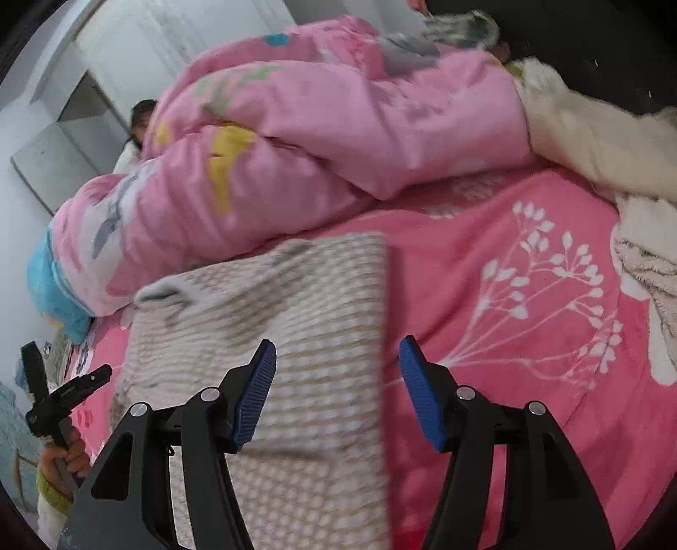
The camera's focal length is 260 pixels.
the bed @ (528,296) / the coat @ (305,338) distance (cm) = 19.7
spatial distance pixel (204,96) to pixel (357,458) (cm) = 42.8
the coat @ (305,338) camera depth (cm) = 20.6
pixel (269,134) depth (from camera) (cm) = 25.2
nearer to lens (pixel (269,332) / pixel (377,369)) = pixel (377,369)
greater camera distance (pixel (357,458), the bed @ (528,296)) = bed @ (528,296)
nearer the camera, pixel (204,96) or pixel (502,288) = pixel (502,288)
